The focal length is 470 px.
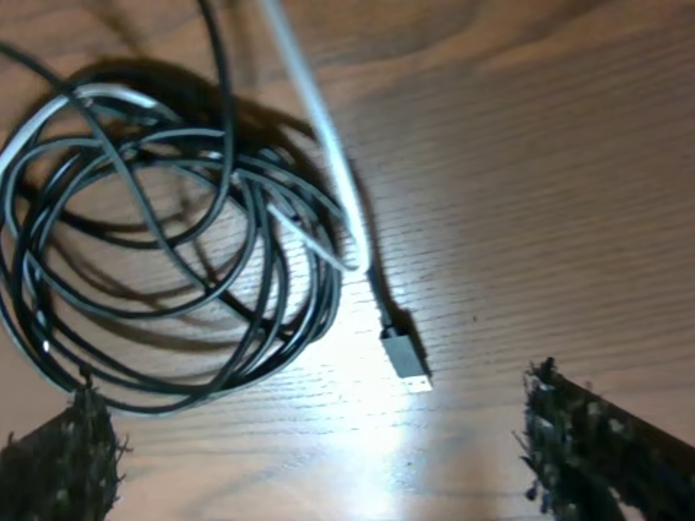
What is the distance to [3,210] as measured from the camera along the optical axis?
0.200 metres

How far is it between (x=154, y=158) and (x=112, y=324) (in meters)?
0.101

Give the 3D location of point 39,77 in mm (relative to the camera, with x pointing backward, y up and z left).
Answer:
(-181, 75, 126)

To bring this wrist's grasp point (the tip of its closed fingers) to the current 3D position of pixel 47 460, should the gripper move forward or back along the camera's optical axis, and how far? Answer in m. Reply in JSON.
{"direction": "back", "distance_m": 0.021}

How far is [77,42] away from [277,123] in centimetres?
8.4

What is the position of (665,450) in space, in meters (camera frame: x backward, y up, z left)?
(-0.067, -0.026, -0.042)

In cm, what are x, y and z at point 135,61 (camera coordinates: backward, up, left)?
(-17.8, 7.9, 8.4)

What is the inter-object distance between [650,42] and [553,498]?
162 mm

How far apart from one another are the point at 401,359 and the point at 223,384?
0.089 metres

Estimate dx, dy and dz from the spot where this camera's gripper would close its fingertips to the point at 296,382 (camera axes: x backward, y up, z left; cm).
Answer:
(-15.2, -3.0, 1.9)

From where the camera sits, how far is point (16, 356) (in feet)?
0.811

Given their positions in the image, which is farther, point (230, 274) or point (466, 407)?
point (466, 407)

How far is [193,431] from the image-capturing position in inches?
10.52

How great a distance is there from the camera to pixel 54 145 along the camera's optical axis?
186 mm

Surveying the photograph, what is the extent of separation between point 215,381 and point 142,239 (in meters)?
0.077

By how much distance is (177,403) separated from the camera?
0.238 m

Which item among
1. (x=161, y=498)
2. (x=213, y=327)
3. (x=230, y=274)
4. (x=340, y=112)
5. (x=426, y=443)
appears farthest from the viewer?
(x=161, y=498)

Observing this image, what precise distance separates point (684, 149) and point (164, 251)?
0.692ft

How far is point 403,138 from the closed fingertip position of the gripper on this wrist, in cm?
12.9

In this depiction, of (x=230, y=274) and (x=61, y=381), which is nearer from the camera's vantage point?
(x=230, y=274)

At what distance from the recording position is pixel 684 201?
0.197 metres

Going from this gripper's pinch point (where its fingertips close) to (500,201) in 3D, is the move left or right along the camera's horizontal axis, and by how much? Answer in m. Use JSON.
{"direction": "right", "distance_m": 0.071}

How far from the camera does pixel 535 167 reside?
0.193 meters

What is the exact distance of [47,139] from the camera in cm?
18.8

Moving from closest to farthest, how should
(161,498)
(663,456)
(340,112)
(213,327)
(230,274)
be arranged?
(663,456), (340,112), (230,274), (213,327), (161,498)

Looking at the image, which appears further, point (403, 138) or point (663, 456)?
point (403, 138)

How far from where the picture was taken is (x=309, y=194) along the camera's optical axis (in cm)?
19.6
